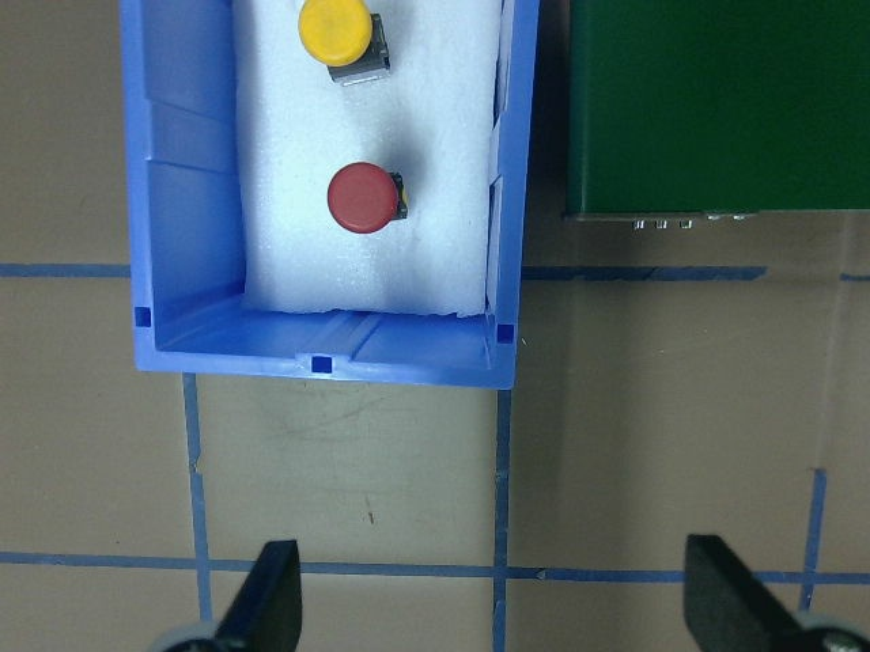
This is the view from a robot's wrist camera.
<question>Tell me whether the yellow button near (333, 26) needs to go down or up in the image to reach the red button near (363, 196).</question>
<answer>Down</answer>
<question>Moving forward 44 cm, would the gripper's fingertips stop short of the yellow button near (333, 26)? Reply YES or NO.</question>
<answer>NO</answer>
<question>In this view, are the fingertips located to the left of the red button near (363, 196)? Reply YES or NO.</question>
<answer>NO</answer>
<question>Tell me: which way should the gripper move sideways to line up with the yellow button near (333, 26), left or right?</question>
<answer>Left</answer>
